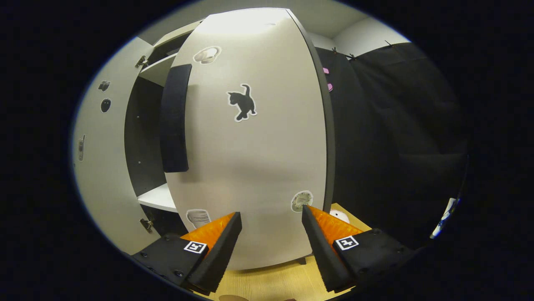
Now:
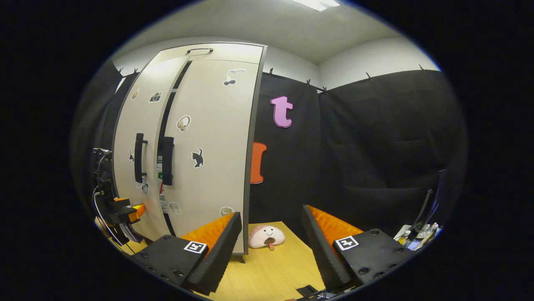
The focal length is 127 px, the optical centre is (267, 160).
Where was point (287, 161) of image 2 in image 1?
[341, 128]
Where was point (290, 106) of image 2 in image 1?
[326, 71]
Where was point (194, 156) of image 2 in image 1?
[236, 101]
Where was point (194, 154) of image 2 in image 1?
[235, 98]
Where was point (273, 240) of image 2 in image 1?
hidden
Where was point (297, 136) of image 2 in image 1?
[343, 102]
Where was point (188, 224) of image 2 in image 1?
hidden
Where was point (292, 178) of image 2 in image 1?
[348, 148]
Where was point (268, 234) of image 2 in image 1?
hidden
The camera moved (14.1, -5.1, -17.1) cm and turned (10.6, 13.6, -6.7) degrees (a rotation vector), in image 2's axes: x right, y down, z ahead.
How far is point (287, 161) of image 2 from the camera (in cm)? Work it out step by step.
In image 1: (341, 128)
Lens distortion: too large to triangulate
Depth ≈ 87.8 cm
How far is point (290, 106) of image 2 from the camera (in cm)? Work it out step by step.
In image 1: (326, 71)
Lens distortion: too large to triangulate
Depth ≈ 88.6 cm
